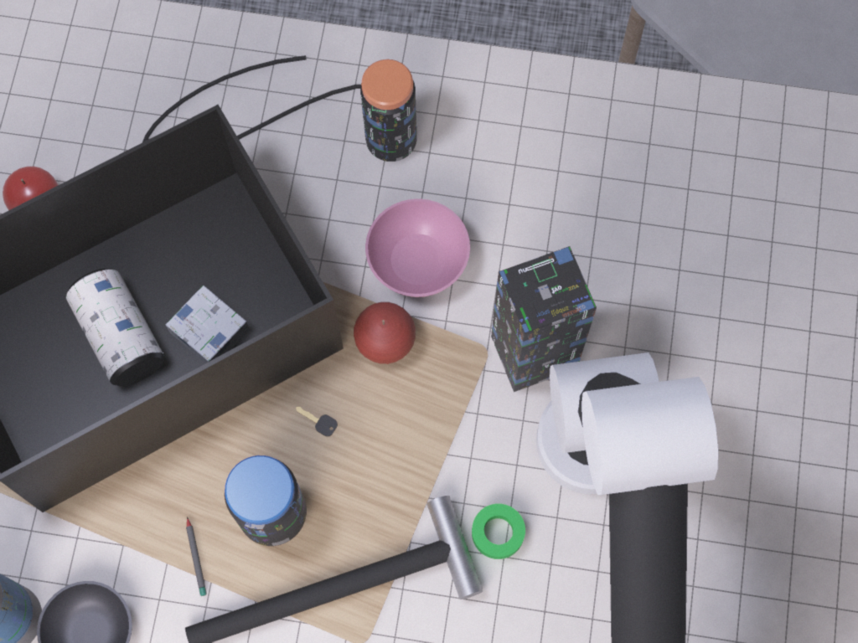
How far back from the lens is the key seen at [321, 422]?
1.64 m.
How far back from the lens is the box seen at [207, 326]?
1.64 m.
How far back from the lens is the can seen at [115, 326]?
1.60 m.
